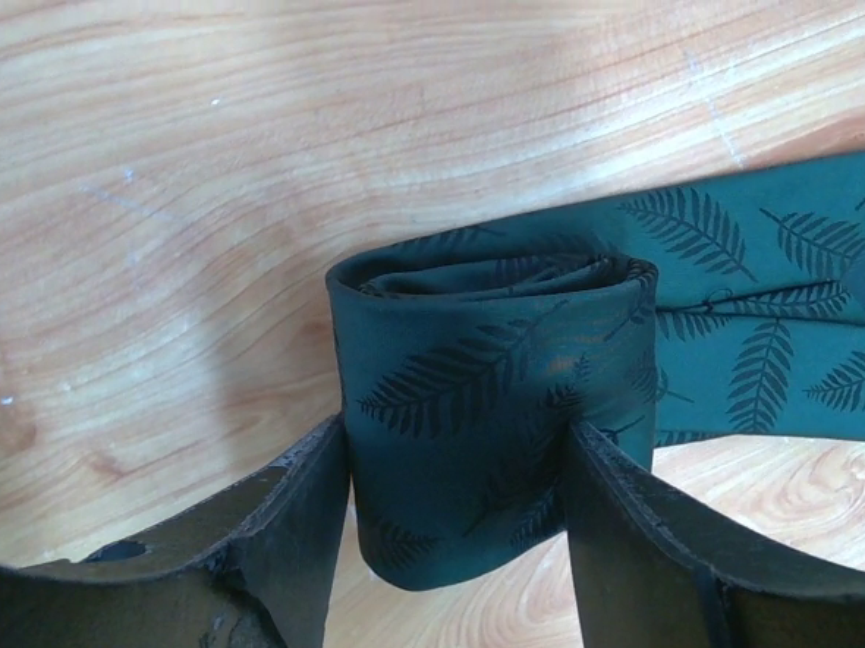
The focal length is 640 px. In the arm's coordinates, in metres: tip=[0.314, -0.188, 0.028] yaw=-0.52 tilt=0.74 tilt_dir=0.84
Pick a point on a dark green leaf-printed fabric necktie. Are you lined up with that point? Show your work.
Dark green leaf-printed fabric necktie: pixel (763, 301)
Going straight down, the gripper lands at: (455, 431)
Gap right in the picture ~ 0.088 m
Gap up in the picture ~ 0.030 m
Picture right, in the arm's axes = (cos(yaw), sin(yaw)) = (cos(-0.52), sin(-0.52)) = (0.868, -0.497)
Picture up, in the arm's axes = (-sin(yaw), cos(yaw)) = (0.497, 0.868)
Move = gap right * picture right + gap up * picture up = 0.088 * (0.868, -0.497) + 0.030 * (0.497, 0.868) = (0.091, -0.018) m
New position = tip + move = (0.314, -0.188) + (0.091, -0.018) = (0.405, -0.206) m
Length of the move = sqrt(0.091**2 + (-0.018)**2) = 0.093 m
Lined up (within 0.02 m)? 0.093 >= 0.02, so no
